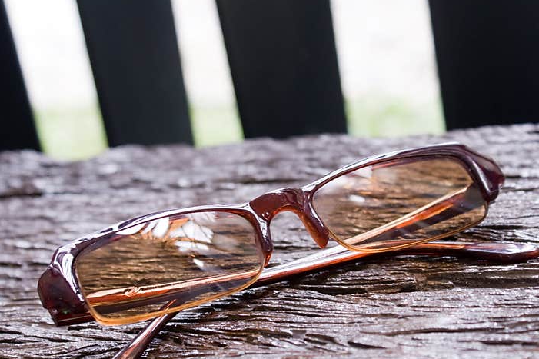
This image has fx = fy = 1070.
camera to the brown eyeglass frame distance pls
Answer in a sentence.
The depth is 11.7 inches.

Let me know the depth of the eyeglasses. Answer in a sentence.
I'd estimate 11.6 inches.

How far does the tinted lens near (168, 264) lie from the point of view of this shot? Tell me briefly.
11.6 inches from the camera.

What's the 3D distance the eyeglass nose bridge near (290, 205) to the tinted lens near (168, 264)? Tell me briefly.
Estimated: 1.5 inches.

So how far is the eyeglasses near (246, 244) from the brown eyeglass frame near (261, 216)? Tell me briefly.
Roughly 0.3 inches.

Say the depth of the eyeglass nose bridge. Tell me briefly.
11.8 inches, roughly.

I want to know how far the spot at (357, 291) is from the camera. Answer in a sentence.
I'd say 11.8 inches.

